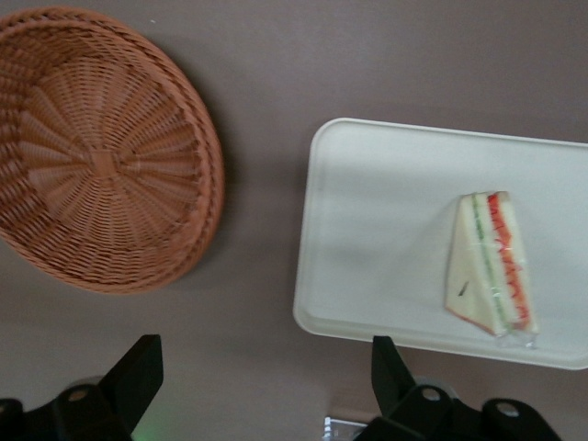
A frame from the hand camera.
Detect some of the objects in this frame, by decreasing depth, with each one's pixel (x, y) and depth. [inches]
1. brown wicker basket: [111, 173]; 16.1 in
2. white plastic tray: [381, 197]; 15.6 in

